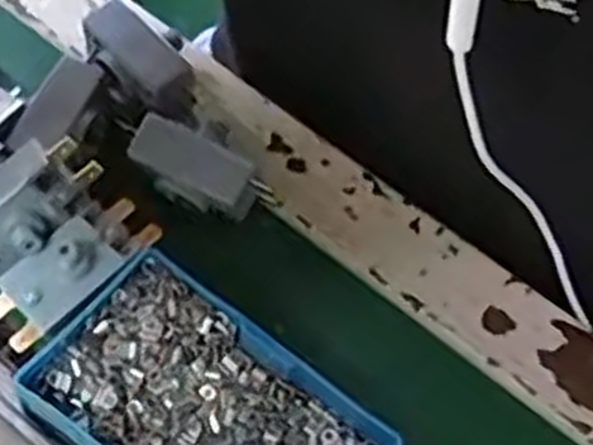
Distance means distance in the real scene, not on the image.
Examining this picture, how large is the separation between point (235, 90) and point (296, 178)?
48 mm

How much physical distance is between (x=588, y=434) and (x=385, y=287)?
9.0cm

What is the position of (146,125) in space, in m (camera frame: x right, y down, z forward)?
(-0.057, -0.036, 0.347)

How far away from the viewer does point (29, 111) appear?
13.58 inches

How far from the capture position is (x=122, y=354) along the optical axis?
0.316 m

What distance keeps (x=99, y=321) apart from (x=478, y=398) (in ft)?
0.488

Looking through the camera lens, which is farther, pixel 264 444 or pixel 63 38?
pixel 63 38

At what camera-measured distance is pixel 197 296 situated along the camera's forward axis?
32.4cm

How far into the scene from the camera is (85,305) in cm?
31.6

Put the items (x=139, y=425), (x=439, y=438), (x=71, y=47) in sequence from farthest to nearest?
(x=71, y=47), (x=439, y=438), (x=139, y=425)

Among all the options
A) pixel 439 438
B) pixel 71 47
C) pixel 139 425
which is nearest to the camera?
pixel 139 425

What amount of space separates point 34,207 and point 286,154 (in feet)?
0.342

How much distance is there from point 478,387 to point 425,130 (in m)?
0.102

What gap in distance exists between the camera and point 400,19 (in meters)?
0.335

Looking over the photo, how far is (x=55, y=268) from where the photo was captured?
12.65 inches

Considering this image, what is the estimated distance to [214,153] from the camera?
34.7 centimetres

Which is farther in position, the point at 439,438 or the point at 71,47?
the point at 71,47

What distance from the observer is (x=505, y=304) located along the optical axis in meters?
0.350

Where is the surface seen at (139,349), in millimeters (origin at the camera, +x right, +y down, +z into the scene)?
(-55, 44, 318)

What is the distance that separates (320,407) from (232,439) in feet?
0.109

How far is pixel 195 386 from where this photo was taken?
319 mm

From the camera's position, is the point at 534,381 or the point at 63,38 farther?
the point at 63,38

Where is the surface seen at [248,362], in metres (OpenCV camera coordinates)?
(-0.017, 0.049, 0.321)
